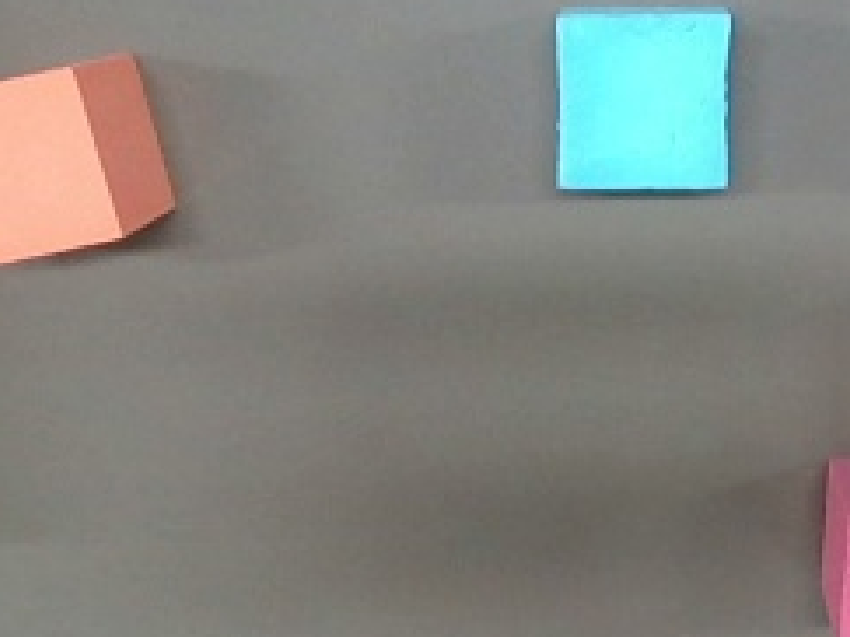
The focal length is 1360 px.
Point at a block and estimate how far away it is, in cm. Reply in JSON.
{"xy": [47, 166], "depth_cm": 47.1}
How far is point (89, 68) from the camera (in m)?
0.480
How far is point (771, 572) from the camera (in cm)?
57.7
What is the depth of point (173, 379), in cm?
55.7
